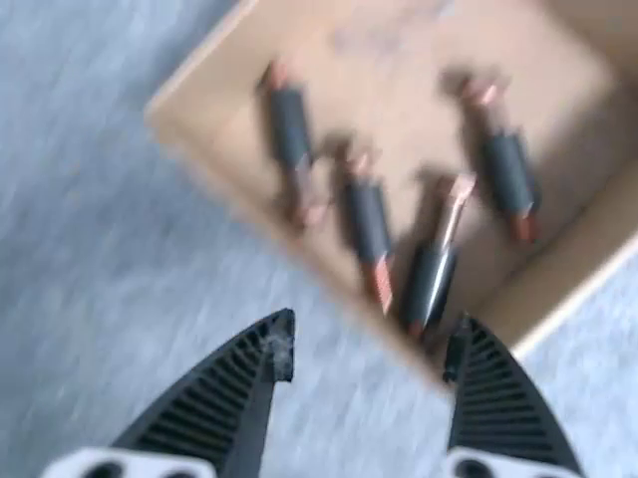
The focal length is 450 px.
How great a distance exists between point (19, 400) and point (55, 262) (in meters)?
0.070

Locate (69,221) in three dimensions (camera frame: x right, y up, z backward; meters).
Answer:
(-0.121, 0.008, -0.208)

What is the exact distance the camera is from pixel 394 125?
19.7cm

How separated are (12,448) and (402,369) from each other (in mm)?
191

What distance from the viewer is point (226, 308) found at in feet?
0.675

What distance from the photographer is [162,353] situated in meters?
0.209

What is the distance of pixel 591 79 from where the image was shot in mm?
193

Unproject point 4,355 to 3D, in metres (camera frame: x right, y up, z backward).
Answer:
(-0.155, -0.055, -0.213)

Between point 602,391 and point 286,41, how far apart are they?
0.206m

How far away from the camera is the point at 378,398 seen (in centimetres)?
20.5

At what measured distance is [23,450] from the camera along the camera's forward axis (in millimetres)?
215

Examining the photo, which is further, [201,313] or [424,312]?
[201,313]

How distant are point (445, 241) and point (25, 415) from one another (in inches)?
8.37

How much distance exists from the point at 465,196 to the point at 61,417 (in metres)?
0.212

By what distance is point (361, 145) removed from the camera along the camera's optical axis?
0.650 ft

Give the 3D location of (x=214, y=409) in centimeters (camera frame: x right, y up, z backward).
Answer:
(-2.3, -3.3, -8.9)

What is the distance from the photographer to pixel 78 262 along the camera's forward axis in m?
0.209

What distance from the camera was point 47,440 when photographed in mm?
214

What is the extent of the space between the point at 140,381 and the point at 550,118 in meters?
0.219

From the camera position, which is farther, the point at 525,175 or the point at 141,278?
the point at 141,278
